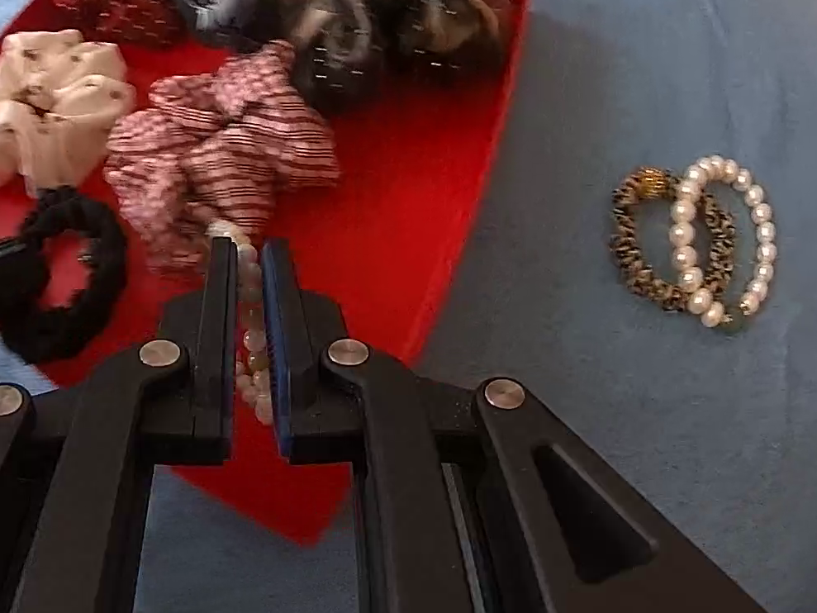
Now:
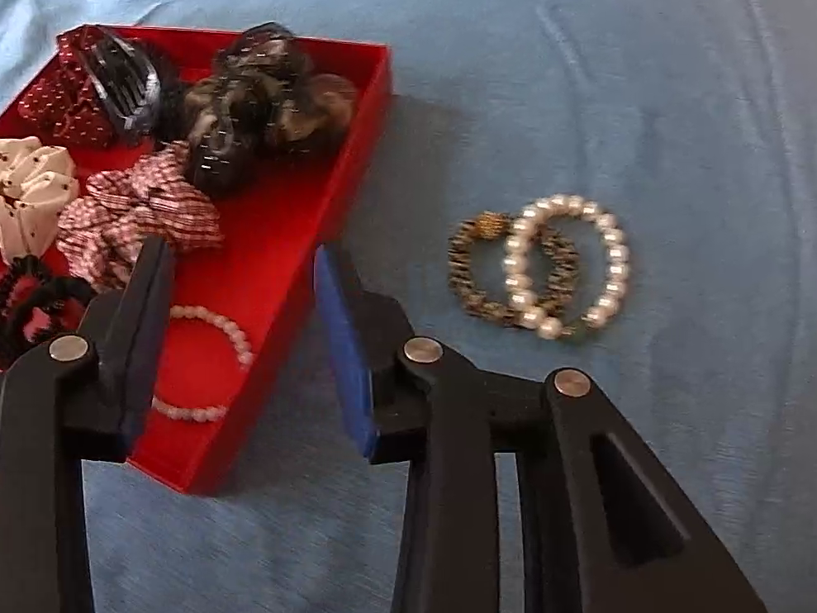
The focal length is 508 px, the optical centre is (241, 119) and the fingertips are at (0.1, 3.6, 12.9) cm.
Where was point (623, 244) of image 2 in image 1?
[770, 222]
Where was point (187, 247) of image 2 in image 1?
[297, 185]
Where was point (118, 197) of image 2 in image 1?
[197, 112]
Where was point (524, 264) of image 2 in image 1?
[691, 235]
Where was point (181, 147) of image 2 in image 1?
[283, 49]
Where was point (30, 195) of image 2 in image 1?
[67, 105]
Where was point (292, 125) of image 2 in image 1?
[442, 30]
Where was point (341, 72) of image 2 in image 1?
out of view
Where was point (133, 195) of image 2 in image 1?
[218, 110]
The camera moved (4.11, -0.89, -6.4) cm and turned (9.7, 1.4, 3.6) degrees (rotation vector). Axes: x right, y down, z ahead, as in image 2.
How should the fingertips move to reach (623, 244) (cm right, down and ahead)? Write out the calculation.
In image 1: (770, 222)
Lens distortion: too large to triangulate
Estimated depth ≈ 17.8 cm
Right of the camera ≈ 17.4 cm
Down from the camera ≈ 5.7 cm
From the fingertips = (right, down, depth) − fingertips = (17.4, 5.7, 17.8) − (0.1, 3.6, 12.9) = (17.3, 2.1, 4.9) cm
If I closed now, would that point be between the fingertips? no
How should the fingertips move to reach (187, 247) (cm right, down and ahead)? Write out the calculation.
In image 1: (297, 185)
Lens distortion: small
With the camera's turn undone = (297, 185) rotated by (-9.7, -1.4, -3.6) degrees = (293, 272)
Shift in x = 293 − 187 = 106 px
Pixels from centre = 293 − 241 = 52 px
Depth = (focal length × move right − pixels from centre × move ahead) ÷ shift = (508 × 4.11 − 52 × (-6.4)) ÷ 106 = (2087.88 − (-332.8)) ÷ 106 = 2420.68 ÷ 106 = 22.8 cm
Right of the camera ≈ -2.5 cm
Down from the camera ≈ 5.9 cm
From the fingertips = (right, down, depth) − fingertips = (-2.5, 5.9, 22.8) − (0.1, 3.6, 12.9) = (-2.6, 2.3, 9.9) cm
If I closed now, would that point be between the fingertips? no
